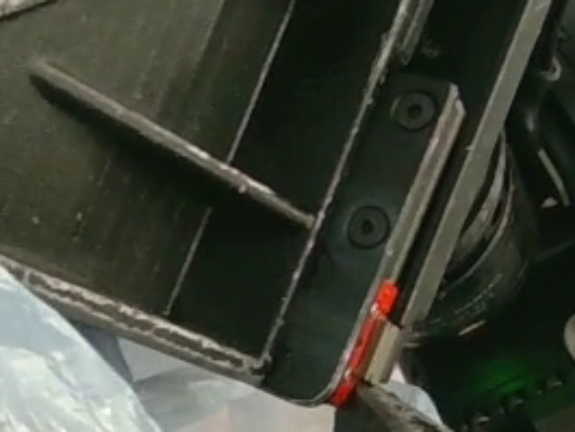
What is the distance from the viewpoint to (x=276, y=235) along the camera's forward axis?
135mm

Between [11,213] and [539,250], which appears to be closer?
[11,213]

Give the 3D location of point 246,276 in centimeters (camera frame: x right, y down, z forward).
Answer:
(-0.6, 0.9, 13.4)

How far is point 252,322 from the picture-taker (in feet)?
0.442

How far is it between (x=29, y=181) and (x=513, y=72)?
0.272 feet

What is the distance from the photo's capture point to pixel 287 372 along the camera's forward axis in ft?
0.446

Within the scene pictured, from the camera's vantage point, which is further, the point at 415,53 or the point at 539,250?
the point at 539,250

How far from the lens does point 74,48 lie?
0.103 meters

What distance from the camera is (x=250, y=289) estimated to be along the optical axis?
135 mm

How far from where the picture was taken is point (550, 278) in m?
0.256

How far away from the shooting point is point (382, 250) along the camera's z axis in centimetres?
13.8

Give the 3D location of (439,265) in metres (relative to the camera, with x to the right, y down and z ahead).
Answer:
(0.023, 0.008, 0.153)

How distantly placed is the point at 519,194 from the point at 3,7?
16.2 centimetres

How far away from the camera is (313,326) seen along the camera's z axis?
0.137m

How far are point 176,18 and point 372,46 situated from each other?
3.4 cm

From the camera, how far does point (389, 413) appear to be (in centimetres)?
12.8

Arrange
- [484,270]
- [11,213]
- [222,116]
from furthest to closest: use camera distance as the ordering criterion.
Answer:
[484,270], [222,116], [11,213]

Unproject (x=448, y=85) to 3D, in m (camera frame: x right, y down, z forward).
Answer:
(0.022, -0.018, 0.140)

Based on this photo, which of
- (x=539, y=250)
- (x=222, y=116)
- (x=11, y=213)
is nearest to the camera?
(x=11, y=213)

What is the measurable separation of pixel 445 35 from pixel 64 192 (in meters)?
0.072
